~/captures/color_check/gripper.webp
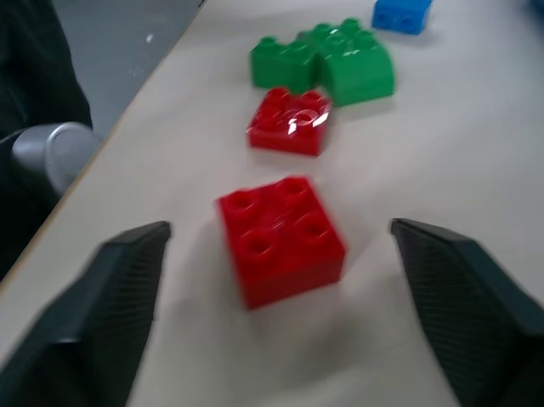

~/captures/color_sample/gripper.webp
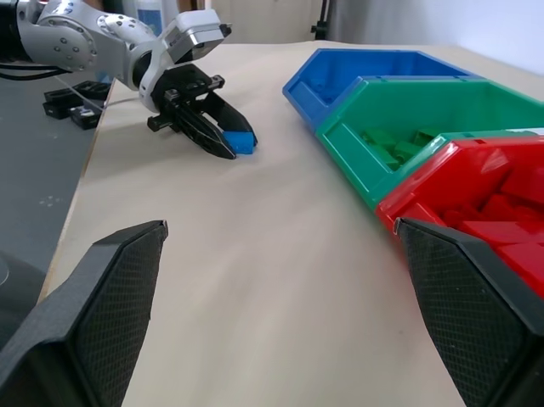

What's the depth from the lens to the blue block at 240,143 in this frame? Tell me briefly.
Around 33.1 centimetres.
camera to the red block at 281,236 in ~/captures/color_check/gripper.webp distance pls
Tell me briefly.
Somewhere near 9.7 centimetres.
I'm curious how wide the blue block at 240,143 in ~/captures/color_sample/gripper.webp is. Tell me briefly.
Probably around 2.5 centimetres.
